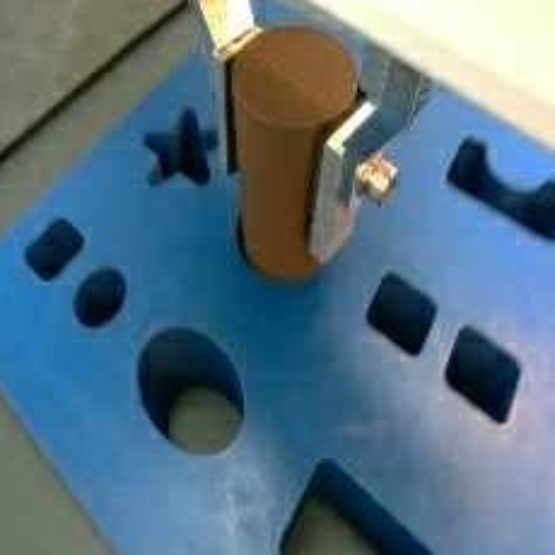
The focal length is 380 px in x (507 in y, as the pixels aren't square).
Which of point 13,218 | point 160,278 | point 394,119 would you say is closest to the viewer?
point 394,119

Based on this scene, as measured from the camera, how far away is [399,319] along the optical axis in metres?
0.174

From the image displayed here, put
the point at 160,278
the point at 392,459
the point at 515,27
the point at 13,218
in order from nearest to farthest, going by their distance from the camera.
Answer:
the point at 515,27 → the point at 392,459 → the point at 160,278 → the point at 13,218

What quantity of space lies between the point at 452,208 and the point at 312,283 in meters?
0.072

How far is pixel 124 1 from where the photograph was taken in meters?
0.300

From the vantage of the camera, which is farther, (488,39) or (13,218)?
(13,218)

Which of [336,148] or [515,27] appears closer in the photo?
[515,27]

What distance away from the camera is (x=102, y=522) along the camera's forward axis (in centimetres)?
12.0

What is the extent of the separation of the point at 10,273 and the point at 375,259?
0.159 m

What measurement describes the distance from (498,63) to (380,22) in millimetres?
22

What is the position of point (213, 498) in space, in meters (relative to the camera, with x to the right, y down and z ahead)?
(-0.021, 0.054, 0.124)

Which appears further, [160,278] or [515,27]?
[160,278]

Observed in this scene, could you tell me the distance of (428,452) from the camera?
0.130m

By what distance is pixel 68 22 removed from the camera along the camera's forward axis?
276 millimetres

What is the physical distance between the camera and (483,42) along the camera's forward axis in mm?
65

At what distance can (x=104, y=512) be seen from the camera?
4.76 inches

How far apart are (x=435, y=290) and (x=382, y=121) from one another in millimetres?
69

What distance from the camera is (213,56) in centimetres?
12.9

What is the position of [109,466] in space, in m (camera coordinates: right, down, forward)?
(-0.057, 0.049, 0.127)

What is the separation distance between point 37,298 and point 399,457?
0.150m

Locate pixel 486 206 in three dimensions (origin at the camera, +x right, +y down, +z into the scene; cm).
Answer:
(10.5, -2.7, 19.4)

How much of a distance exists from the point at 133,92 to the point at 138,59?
0.032 metres

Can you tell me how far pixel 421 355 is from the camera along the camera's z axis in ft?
0.475
